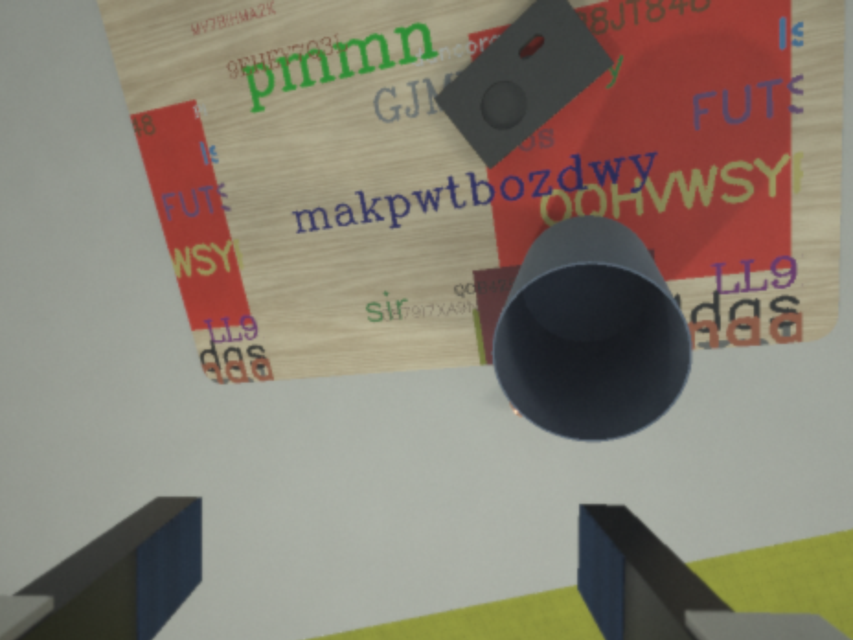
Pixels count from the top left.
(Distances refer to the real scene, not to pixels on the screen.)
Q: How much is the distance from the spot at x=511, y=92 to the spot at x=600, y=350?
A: roughly 17 cm
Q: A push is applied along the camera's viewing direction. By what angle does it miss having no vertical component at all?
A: roughly 68°
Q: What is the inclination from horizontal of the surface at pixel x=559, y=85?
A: roughly 0°
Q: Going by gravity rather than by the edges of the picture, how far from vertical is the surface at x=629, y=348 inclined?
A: roughly 0°
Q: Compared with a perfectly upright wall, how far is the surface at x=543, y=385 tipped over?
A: roughly 0°
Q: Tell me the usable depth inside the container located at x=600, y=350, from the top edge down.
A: roughly 14 cm
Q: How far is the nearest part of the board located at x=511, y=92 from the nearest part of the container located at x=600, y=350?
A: roughly 5 cm
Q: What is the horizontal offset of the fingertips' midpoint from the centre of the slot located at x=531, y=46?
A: roughly 15 cm
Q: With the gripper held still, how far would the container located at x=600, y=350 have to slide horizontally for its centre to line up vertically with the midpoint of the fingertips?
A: roughly 5 cm
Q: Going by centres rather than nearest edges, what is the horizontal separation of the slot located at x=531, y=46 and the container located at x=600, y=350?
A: roughly 15 cm
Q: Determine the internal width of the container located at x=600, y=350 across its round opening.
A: roughly 8 cm
